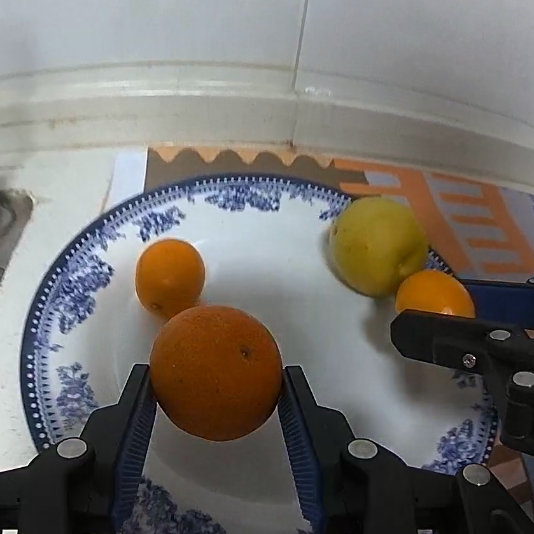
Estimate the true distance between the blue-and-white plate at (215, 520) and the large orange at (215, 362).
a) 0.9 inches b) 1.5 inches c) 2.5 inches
c)
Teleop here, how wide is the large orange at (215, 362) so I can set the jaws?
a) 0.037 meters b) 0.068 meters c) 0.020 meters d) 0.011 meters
a)
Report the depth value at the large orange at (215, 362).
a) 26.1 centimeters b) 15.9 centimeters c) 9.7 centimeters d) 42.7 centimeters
c)
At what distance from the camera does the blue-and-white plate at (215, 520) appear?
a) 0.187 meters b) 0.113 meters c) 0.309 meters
b)
